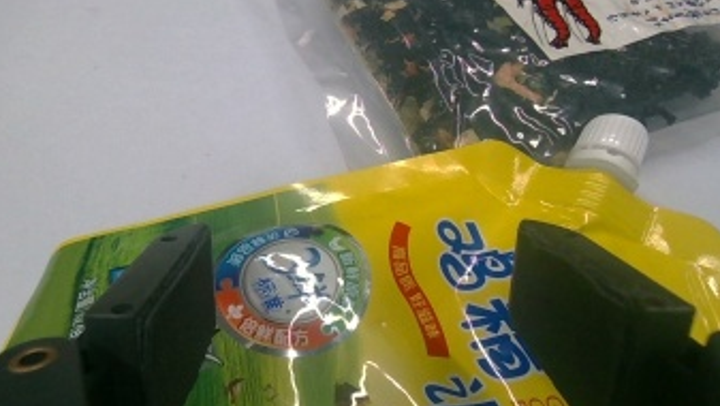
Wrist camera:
depth of pixel (159, 13)
Report lengths in centimeters.
Maybe 23.7 cm.
which one closer to camera, pixel (464, 396) or pixel (56, 131)?
Pixel (464, 396) sits closer.
I'm checking: pixel (695, 295) further than 6 cm from the camera? True or false?
True.
Is pixel (191, 400) nearer the camera than pixel (447, 99), or is it the reverse?
Looks like pixel (191, 400).
Give me the range from the camera to pixel (582, 131). Report lengths in centimeters.
The camera is 16.6 cm from pixel (582, 131).
What is the true 3D distance from pixel (464, 396) to pixel (582, 131)? Report lengths in centimeters.
The distance is about 10.2 cm.
